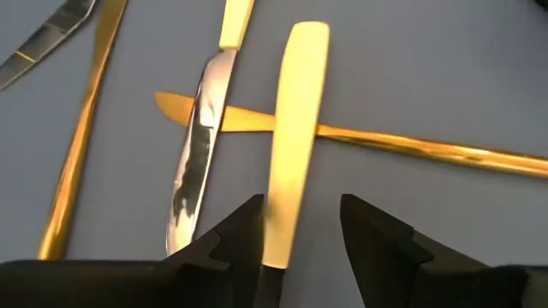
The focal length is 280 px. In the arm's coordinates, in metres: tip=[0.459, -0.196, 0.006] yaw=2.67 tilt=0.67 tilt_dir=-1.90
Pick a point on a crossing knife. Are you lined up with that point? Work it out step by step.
Crossing knife: pixel (199, 150)
Where the gripper would land, going straight down: (301, 205)
Offset right in the picture ≈ -0.045 m
Offset up in the picture ≈ 0.025 m
Picture right, in the arm's axes = (cos(yaw), sin(yaw)) = (cos(2.67), sin(2.67)) = (-0.891, 0.454)
Picture up, in the arm's axes = (-sin(yaw), cos(yaw)) = (-0.454, -0.891)
Move = offset right × picture right + offset up × picture up = -0.045 × (-0.891, 0.454) + 0.025 × (-0.454, -0.891) = (0.029, -0.043) m
Goal = tip + move = (0.459, -0.196) + (0.029, -0.043) = (0.488, -0.239) m
Length of the move = √(0.029² + (-0.043)²) = 0.052 m
Lined up (within 0.02 m)? 0.052 ≥ 0.02, so no
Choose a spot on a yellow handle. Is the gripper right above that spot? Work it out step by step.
Yellow handle: pixel (294, 128)
Where the gripper would land, going straight down: (301, 205)
Offset right in the picture ≈ -0.002 m
Offset up in the picture ≈ 0.027 m
Picture right, in the arm's axes = (cos(yaw), sin(yaw)) = (cos(2.67), sin(2.67)) = (-0.891, 0.454)
Picture up, in the arm's axes = (-sin(yaw), cos(yaw)) = (-0.454, -0.891)
Move = offset right × picture right + offset up × picture up = -0.002 × (-0.891, 0.454) + 0.027 × (-0.454, -0.891) = (-0.010, -0.025) m
Goal = tip + move = (0.459, -0.196) + (-0.010, -0.025) = (0.449, -0.221) m
Length of the move = √((-0.010)² + (-0.025)²) = 0.027 m
Lined up (within 0.02 m)? 0.027 ≥ 0.02, so no
